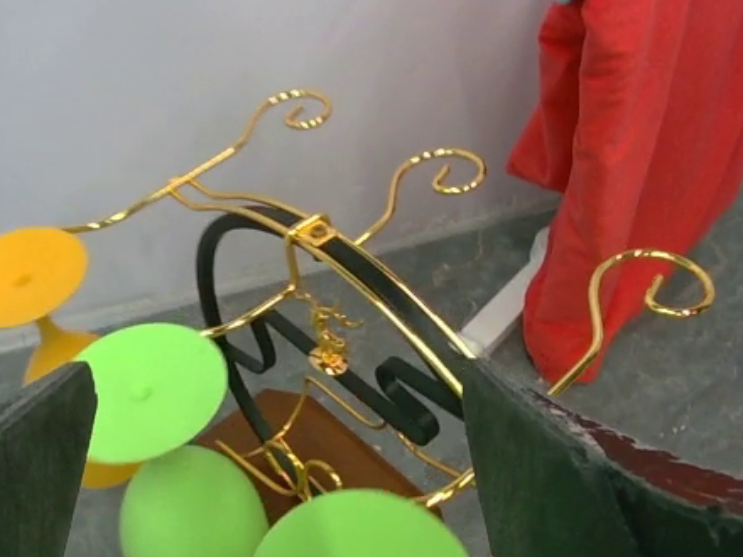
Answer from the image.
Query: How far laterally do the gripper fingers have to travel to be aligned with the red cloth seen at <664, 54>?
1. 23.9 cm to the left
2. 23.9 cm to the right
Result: 2. 23.9 cm to the right
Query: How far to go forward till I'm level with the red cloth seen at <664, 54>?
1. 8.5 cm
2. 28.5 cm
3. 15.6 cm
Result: 2. 28.5 cm
